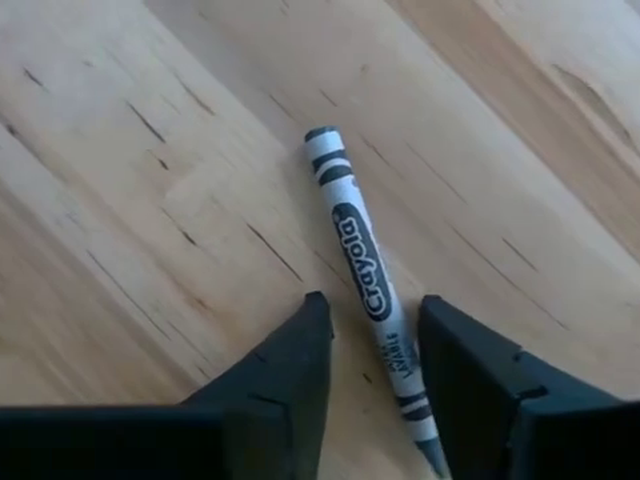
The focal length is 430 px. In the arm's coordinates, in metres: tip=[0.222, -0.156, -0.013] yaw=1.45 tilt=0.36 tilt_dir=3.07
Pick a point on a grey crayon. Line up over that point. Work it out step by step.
Grey crayon: pixel (363, 282)
Spot straight below the gripper: (379, 314)
Error right in the picture: about -0.005 m
Error up in the picture: about 0.008 m
Picture right, in the arm's axes = (cos(yaw), sin(yaw)) = (cos(1.45), sin(1.45)) = (0.121, 0.993)
Picture up, in the arm's axes = (-sin(yaw), cos(yaw)) = (-0.993, 0.121)
Move = error right * picture right + error up * picture up = -0.005 * (0.121, 0.993) + 0.008 * (-0.993, 0.121) = (-0.009, -0.004) m
New position = tip + move = (0.222, -0.156) + (-0.009, -0.004) = (0.213, -0.160) m
Length of the move = sqrt((-0.009)^2 + (-0.004)^2) = 0.010 m
Lined up to begin with (within 0.02 m)? 0.010 < 0.02, so yes
